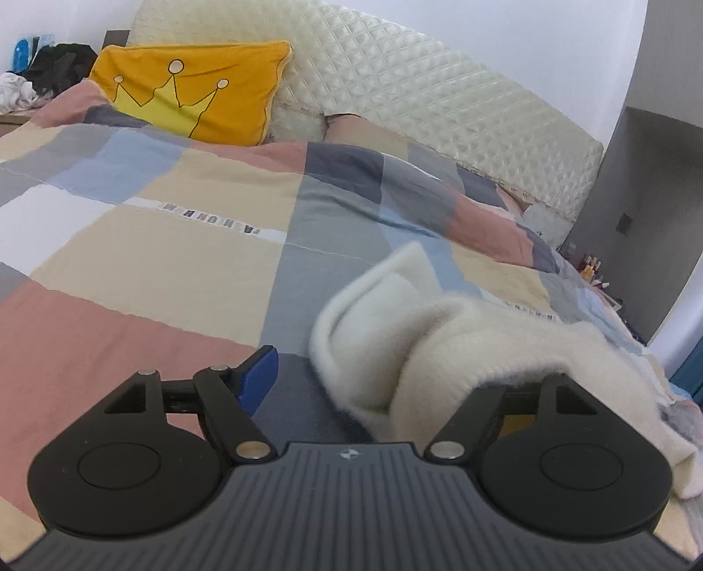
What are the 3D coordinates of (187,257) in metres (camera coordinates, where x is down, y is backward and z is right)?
(-0.018, -0.284, -0.154)

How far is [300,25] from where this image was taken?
0.773m

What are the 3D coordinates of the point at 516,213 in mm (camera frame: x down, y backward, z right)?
(-199, -940, 521)

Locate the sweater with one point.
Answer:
[413, 342]

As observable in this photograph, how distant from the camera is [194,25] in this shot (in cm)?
73.1

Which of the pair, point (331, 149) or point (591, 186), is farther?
point (591, 186)

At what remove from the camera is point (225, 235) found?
13.49 inches

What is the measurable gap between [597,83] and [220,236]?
1.469 m

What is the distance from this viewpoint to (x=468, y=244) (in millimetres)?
682

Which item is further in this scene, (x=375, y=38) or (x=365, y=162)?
(x=375, y=38)

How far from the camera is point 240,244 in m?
0.337

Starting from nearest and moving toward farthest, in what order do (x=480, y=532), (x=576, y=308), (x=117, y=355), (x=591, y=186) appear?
(x=480, y=532), (x=117, y=355), (x=576, y=308), (x=591, y=186)

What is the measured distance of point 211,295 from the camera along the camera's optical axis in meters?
0.256

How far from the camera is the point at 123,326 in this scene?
19.4 centimetres

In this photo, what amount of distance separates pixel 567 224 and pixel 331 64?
1.034 m

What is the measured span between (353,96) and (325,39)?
20.8cm

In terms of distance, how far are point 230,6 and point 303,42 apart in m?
0.288

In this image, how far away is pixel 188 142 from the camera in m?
0.594
